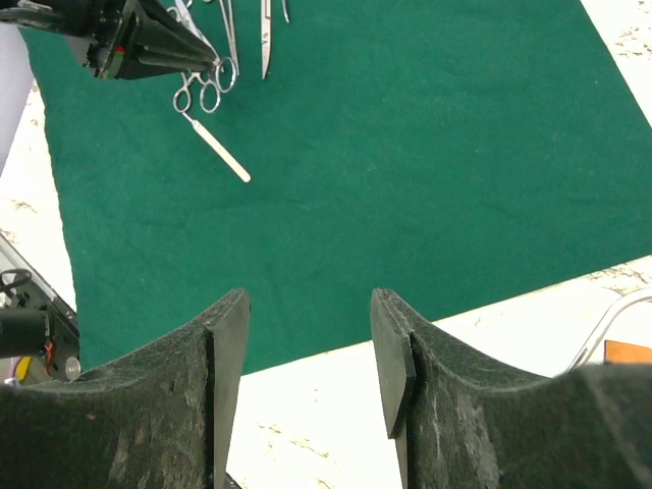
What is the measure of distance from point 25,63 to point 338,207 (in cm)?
59.2

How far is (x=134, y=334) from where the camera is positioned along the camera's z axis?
444 millimetres

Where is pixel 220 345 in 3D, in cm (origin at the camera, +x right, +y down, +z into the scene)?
(-2.8, 2.6, 10.5)

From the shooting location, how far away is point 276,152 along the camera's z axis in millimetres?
377

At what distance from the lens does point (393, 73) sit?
32.9cm

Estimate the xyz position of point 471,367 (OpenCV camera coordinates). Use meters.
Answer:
(0.027, 0.023, 0.075)

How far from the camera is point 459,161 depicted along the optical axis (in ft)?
0.98

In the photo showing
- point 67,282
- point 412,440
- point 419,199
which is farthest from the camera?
point 67,282

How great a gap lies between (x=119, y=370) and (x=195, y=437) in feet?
0.07

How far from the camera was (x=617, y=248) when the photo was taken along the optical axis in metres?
0.25

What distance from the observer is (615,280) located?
0.827 ft

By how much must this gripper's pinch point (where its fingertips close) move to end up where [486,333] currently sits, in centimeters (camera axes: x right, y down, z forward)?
(12.0, 4.4, 13.6)

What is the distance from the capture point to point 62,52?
0.54 m

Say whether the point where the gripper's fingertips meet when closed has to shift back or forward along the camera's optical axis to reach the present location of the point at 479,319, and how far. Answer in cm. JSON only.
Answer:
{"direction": "forward", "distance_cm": 13.9}

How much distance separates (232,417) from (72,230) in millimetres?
493

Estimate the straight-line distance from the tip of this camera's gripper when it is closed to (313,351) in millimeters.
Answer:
207

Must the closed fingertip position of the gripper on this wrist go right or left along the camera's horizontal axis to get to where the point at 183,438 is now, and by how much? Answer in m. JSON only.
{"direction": "left", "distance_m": 0.021}

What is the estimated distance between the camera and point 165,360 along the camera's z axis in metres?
0.08

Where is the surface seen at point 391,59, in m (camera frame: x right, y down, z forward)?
(0.053, -0.154, 0.330)

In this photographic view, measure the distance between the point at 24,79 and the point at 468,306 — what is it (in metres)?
0.72

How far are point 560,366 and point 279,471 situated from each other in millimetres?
249

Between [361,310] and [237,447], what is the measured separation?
0.608ft

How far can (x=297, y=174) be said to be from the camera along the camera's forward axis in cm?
36.5

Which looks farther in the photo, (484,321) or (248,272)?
(248,272)

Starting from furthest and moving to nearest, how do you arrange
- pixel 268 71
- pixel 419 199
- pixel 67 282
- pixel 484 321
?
pixel 67 282, pixel 268 71, pixel 419 199, pixel 484 321

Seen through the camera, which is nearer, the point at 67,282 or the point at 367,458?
the point at 367,458
